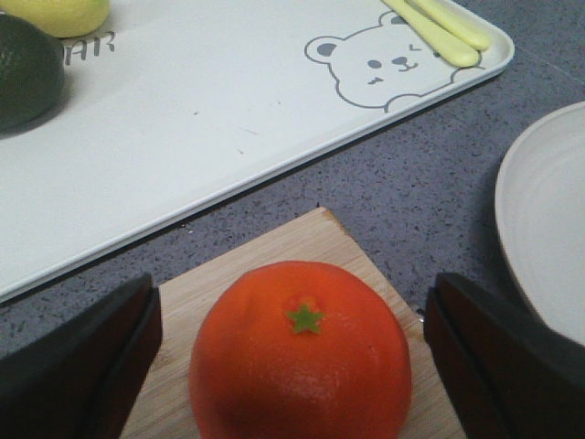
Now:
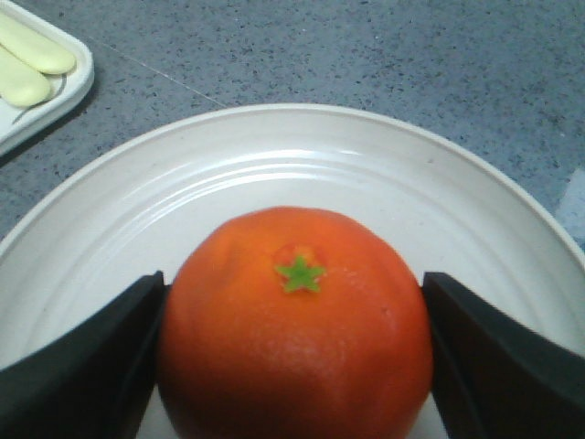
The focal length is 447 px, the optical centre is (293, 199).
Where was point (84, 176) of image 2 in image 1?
[555, 116]
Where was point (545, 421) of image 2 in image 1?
on the gripper
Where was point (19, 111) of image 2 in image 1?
[454, 69]
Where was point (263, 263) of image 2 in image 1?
moved
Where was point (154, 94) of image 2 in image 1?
[549, 78]
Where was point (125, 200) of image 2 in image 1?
[569, 140]
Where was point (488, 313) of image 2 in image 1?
on the gripper
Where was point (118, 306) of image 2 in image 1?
on the gripper
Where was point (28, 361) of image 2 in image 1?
on the gripper
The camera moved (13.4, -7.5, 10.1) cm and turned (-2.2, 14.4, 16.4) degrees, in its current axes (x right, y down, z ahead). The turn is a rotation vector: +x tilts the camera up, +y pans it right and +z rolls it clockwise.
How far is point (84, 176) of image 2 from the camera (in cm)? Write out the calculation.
Match in image 1: (555, 116)
Lens distortion: small
Corrected for the turn = (555, 116) rotated by (2.2, -14.4, -16.4) degrees = (392, 58)
Parallax in x = 392 - 84 = 308 px
Pixels from centre = 392 - 293 = 99 px
Depth = (focal length · move right - pixels from centre · move ahead) / parallax = (447 · 13.4 - 99 · 10.1) / 308 = (5989.8 - 999.9) / 308 = 4989.9 / 308 = 16.2 cm
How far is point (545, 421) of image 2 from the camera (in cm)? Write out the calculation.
Match in image 1: it moves with the camera, so can't triangulate
Depth ≈ 6.7 cm
